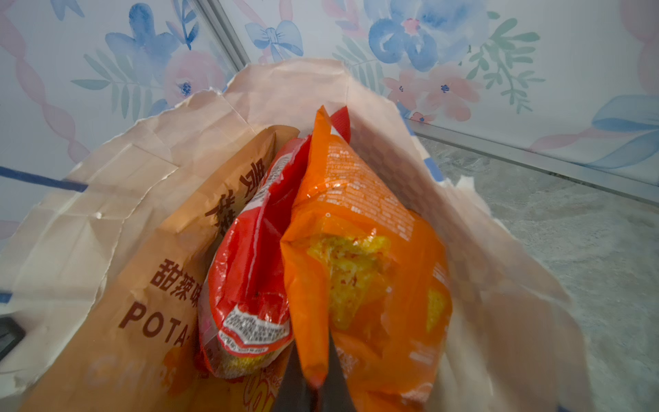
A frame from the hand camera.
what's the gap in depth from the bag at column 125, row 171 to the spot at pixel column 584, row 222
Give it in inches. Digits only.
5.8
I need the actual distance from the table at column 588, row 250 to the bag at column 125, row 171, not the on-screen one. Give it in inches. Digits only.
19.0
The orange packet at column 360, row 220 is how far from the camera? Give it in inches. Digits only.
3.8
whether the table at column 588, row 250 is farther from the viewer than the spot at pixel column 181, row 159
Yes.
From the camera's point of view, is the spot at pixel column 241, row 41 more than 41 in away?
No.
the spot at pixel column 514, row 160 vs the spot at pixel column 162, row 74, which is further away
spot at pixel column 162, row 74
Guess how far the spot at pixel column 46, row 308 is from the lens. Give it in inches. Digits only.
5.6
